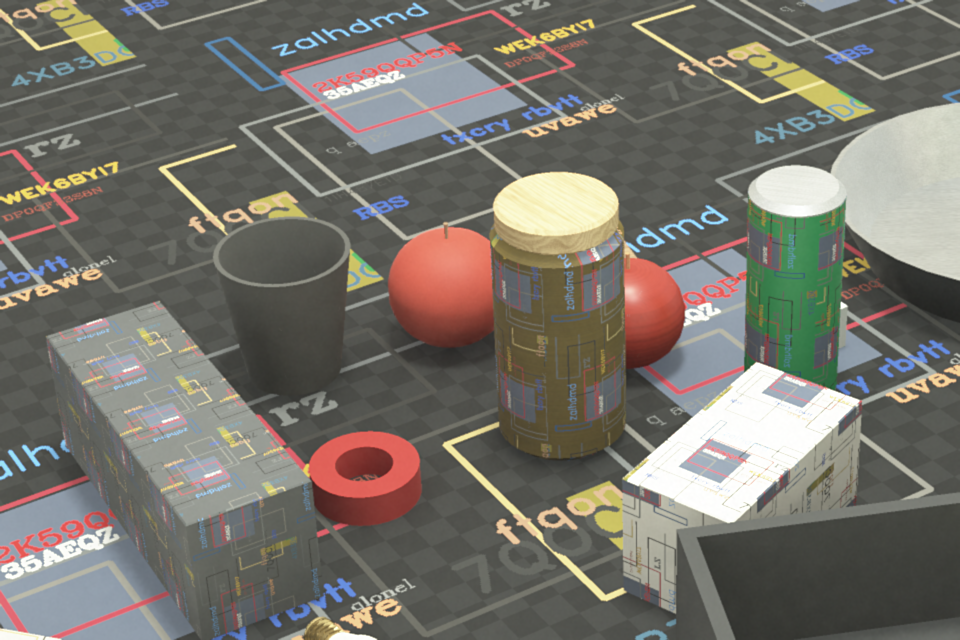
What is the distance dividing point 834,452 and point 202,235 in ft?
1.65

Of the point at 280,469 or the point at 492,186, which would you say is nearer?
the point at 280,469

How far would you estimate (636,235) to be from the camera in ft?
4.67

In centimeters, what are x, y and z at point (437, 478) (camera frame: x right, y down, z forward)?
(-2.3, 8.7, 121.1)

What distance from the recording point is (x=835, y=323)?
122.7 cm

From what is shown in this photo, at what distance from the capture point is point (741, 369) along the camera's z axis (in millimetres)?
1287

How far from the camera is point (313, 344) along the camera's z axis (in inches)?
49.80

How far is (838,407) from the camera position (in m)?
1.12

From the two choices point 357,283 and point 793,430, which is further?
point 357,283

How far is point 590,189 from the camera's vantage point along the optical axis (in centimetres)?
117.3

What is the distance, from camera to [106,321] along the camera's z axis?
1.22m

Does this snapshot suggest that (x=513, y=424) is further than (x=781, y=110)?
No

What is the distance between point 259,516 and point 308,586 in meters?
0.06

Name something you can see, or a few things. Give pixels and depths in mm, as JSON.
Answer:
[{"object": "can", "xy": [795, 273], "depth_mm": 1196}]

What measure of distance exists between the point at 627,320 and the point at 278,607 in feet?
0.90

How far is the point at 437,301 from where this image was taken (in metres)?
1.28

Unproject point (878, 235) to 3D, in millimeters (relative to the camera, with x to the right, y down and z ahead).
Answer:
(254, -54, 1401)

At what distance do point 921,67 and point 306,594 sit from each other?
71.5 centimetres
